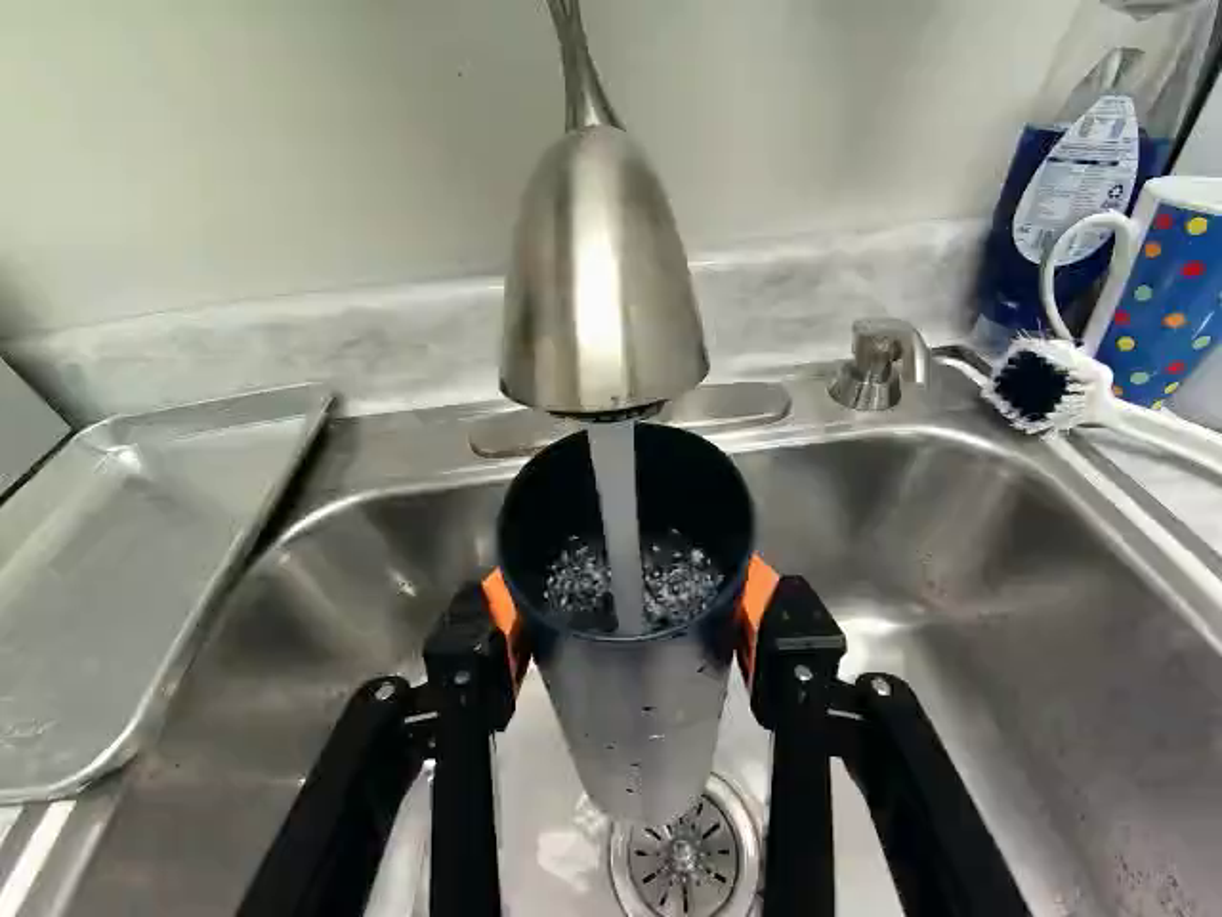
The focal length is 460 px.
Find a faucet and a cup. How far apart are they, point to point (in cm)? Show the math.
Faucet: pixel (884, 342), depth: about 32.6 cm
Cup: pixel (638, 755), depth: about 13.6 cm
Difference in the image plane: about 25.5 cm
Depth difference = 32.6 - 13.6 = 19.0 cm
Distance = sqrt(difference in the image plane^2 + depth difference^2) = sqrt(25.5^2 + 19.0^2) = 31.8 cm
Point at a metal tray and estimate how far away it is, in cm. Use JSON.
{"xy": [125, 535], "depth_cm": 33.0}
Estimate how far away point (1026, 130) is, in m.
0.32
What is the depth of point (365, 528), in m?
0.35
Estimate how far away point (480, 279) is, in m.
0.39
